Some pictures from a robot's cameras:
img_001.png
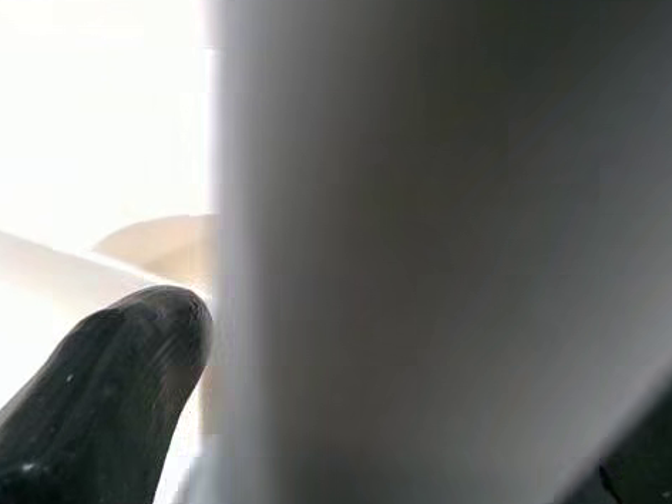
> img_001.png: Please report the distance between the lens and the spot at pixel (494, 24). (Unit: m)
0.065 m
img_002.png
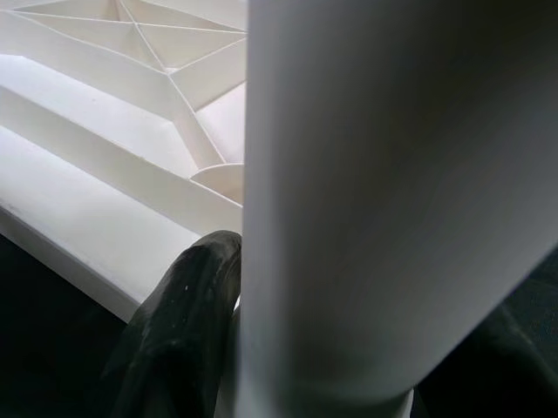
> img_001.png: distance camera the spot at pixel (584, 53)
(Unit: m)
0.064 m
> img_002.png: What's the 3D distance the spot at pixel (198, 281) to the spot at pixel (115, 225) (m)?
0.103 m
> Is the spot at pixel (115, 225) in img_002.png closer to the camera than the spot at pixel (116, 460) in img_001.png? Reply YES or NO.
NO
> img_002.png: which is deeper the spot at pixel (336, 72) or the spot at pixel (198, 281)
The spot at pixel (198, 281)
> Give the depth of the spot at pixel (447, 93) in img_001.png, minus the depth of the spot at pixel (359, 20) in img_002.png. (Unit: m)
0.025 m
